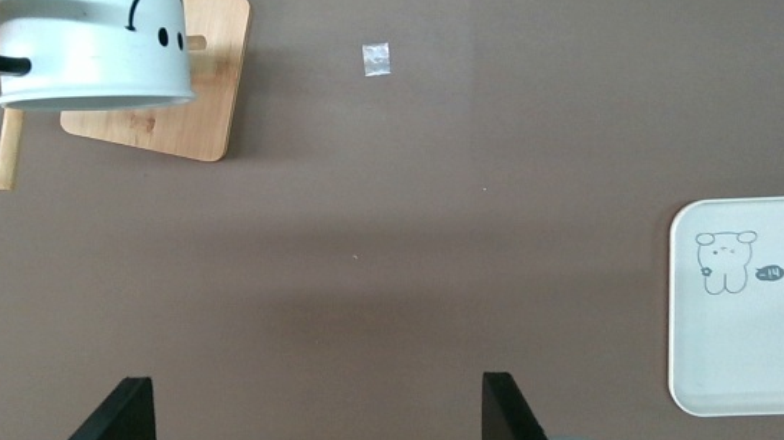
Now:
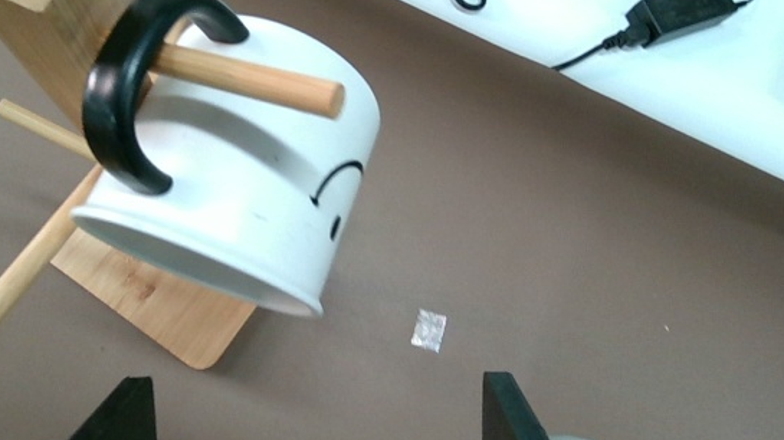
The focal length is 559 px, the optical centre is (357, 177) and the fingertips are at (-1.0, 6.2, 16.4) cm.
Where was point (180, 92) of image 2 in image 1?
out of view
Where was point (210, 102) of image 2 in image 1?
out of view
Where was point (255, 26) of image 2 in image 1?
out of view
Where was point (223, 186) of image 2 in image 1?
[62, 48]
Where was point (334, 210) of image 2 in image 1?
[154, 25]
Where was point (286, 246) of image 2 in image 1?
[129, 67]
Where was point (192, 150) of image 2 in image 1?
[31, 33]
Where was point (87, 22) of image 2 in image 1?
out of view
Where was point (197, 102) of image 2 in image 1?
[15, 0]
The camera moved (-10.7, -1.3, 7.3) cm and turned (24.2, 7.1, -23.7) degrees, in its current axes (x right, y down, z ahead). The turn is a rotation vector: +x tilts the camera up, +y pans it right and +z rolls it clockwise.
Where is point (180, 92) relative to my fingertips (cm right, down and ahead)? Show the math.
Match in image 1: out of view, so can't triangulate
Estimated depth: about 17.8 cm
Right of the camera = (x - centre x) * depth / focal length = (180 - 357) * 17.8 / 559 = -5.6 cm
Down from the camera = (y - centre y) * depth / focal length = (92 - 177) * 17.8 / 559 = -2.7 cm
Offset = (right, down, depth) - fingertips = (-5.6, -2.7, 17.8) - (-1.0, 6.2, 16.4) = (-4.6, -8.9, 1.4) cm
Is that point where the fingertips would close? no
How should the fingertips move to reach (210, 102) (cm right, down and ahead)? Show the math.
Match in image 1: out of view, so can't triangulate
Estimated depth: about 17.5 cm
Right of the camera = (x - centre x) * depth / focal length = (210 - 357) * 17.5 / 559 = -4.6 cm
Down from the camera = (y - centre y) * depth / focal length = (102 - 177) * 17.5 / 559 = -2.3 cm
Offset = (right, down, depth) - fingertips = (-4.6, -2.3, 17.5) - (-1.0, 6.2, 16.4) = (-3.6, -8.5, 1.1) cm
Is that point where the fingertips would close? no
